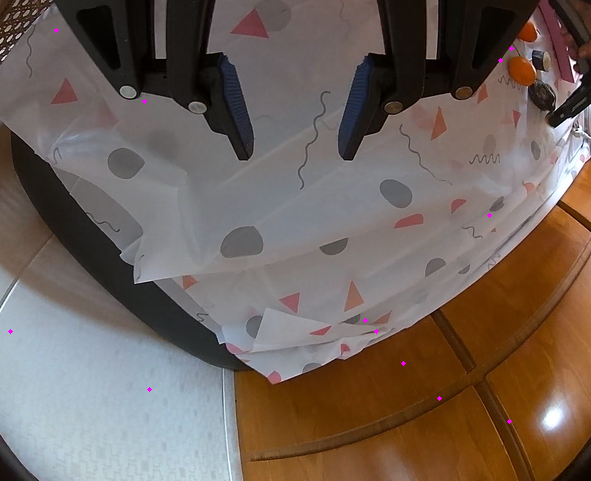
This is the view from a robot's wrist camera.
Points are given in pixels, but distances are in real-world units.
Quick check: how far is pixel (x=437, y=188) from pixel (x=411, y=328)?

23.9 centimeters

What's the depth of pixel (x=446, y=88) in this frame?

6.2 centimeters

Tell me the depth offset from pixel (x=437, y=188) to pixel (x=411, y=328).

13.3 centimeters

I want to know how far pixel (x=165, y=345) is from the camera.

33.1 centimeters

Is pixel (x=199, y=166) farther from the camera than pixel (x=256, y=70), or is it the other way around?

pixel (x=199, y=166)

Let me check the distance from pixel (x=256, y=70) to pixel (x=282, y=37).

3.4 centimeters

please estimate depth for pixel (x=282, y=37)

13.5 centimeters

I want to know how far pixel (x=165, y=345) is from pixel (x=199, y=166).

30.9 centimeters

